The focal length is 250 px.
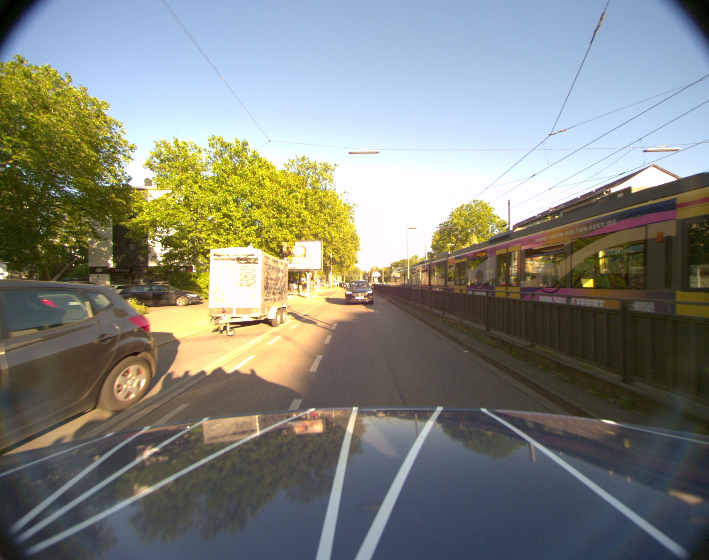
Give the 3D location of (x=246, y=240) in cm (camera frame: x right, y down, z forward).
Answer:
(-801, -313, 1831)

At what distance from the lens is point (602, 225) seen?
5.66 m

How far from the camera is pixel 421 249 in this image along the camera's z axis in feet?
157

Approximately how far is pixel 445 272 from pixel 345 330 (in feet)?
32.1

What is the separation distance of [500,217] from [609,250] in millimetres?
44740

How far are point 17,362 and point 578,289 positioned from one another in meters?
10.5

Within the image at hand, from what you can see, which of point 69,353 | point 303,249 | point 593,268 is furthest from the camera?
point 303,249

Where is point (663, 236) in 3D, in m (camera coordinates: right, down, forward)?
(5.65, -0.84, 4.57)

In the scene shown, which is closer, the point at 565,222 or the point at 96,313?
the point at 96,313

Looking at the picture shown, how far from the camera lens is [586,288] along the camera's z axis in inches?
331

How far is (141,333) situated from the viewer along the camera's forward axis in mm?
3519

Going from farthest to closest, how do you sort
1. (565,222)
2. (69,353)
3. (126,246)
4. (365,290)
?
1. (126,246)
2. (365,290)
3. (565,222)
4. (69,353)

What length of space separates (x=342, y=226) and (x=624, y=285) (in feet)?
69.5

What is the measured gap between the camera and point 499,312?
198 inches

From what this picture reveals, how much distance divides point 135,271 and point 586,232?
3722 centimetres

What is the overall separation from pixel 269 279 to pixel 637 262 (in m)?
9.12

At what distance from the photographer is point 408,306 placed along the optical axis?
44.4 ft

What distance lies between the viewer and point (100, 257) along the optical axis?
27.7m

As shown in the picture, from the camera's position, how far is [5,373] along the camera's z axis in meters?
2.08

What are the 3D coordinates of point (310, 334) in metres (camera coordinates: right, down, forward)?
(-1.47, 1.68, 8.10)

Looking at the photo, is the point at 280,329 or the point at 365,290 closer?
the point at 280,329

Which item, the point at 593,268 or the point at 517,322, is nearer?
the point at 517,322

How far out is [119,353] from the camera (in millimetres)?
3001
